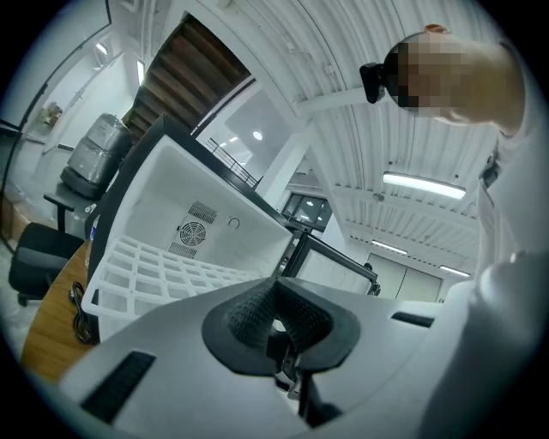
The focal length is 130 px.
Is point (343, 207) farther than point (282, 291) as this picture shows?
Yes

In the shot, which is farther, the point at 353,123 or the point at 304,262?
the point at 353,123

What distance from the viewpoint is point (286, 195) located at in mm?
4637

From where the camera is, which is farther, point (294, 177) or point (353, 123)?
point (294, 177)

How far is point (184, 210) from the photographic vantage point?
33.6 centimetres

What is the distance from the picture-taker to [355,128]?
54.61 inches

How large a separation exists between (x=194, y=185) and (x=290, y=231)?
0.32 metres

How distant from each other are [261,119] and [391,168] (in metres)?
2.36

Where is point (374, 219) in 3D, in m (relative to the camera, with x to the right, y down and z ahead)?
(2.662, 0.030, 2.981)

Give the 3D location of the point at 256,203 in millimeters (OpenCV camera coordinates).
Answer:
(-38, -30, 265)

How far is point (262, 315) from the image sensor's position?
0.08 metres

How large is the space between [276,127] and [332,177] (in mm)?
1541

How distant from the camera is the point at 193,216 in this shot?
36.1cm

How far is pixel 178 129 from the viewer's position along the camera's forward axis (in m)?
0.13

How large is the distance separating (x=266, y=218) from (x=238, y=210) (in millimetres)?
208

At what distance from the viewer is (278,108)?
1429mm

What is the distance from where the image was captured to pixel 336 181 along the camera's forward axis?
8.978 feet

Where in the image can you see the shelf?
(163, 270)
